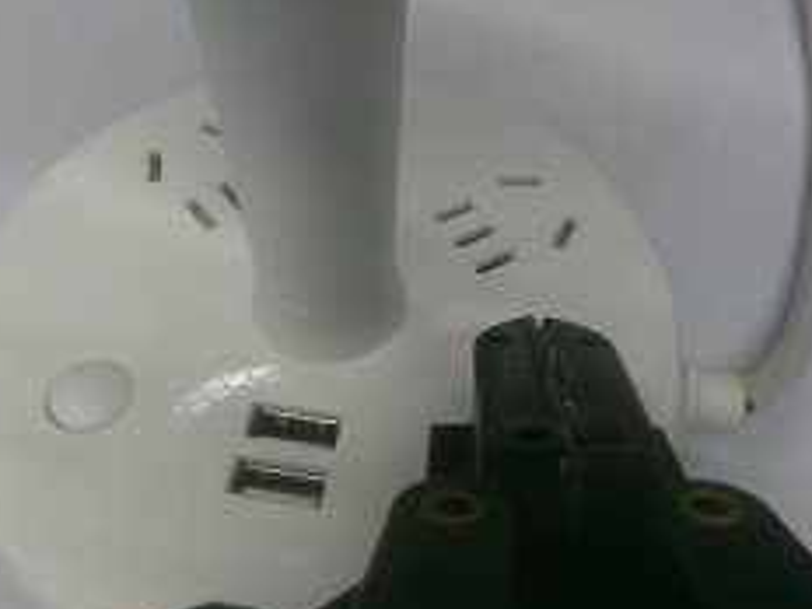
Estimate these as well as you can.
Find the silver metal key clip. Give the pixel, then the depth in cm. not visible
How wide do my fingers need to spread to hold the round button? roughly 1.2 cm
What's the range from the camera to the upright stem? roughly 8.3 cm
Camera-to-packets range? not visible
